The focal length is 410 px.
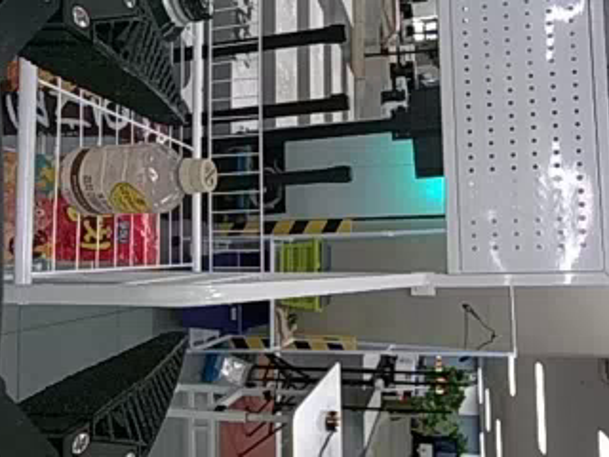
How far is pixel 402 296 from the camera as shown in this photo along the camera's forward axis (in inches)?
83.23

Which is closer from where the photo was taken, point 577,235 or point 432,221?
point 577,235

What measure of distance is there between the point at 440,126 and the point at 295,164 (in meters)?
1.12

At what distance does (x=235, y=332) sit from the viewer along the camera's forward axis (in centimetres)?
178.8

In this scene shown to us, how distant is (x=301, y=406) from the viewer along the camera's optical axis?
129.5 centimetres

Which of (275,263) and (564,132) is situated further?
(275,263)

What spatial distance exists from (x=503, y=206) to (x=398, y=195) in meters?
1.71

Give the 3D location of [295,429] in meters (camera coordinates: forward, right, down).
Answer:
(1.245, -0.023, 0.602)

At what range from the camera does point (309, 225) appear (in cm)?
227.8

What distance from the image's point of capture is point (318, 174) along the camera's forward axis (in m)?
1.78

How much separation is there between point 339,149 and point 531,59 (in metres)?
1.84

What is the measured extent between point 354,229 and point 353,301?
389 millimetres

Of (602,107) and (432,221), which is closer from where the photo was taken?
(602,107)

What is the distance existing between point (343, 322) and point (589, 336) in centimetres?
121.6

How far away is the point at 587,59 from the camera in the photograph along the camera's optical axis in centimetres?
45.5

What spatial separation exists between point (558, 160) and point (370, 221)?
175.9 cm

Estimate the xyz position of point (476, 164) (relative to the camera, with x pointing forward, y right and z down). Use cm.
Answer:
(48.5, 21.0, -7.8)

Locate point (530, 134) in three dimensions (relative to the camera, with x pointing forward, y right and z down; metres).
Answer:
(0.469, 0.271, -0.113)

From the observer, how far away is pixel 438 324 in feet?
6.67

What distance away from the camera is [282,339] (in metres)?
2.00

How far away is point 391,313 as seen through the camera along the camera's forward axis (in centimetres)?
212.8
